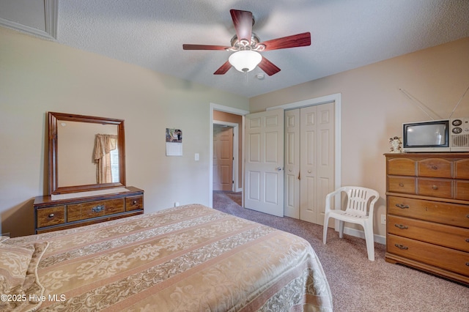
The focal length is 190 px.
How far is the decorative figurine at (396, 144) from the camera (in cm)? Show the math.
Edge pixels: (396, 136), (396, 152)
Actual size: about 19.6 cm
Apparent size = 152 - 136 = 16 px
Depth = focal length * actual size / apparent size = 190 * 19.6 / 16 = 232.8 cm
